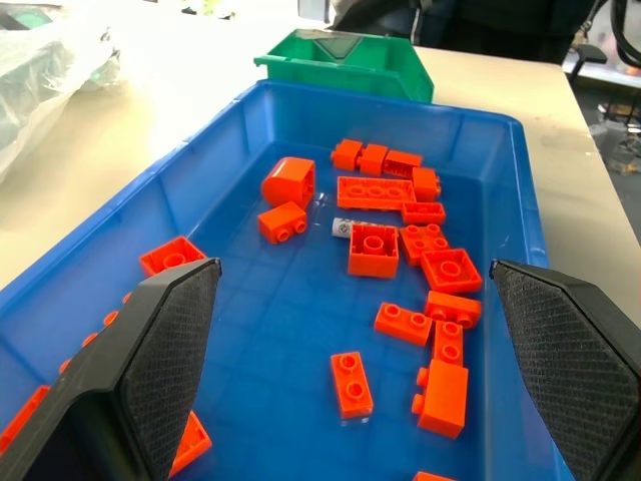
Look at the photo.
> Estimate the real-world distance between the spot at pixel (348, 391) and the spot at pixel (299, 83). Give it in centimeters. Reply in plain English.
I get 27.6 centimetres.
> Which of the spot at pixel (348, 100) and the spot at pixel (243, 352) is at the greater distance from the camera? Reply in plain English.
The farther one is the spot at pixel (348, 100).
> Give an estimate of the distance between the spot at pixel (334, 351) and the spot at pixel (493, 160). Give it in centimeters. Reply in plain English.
Close to 21.8 centimetres.
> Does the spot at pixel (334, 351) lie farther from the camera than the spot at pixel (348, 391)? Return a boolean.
True
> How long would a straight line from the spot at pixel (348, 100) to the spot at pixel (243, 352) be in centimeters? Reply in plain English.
Estimated: 23.7 centimetres.
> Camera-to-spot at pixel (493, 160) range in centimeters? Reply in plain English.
32.8 centimetres from the camera.
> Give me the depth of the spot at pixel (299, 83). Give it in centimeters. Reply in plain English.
Approximately 35.7 centimetres.
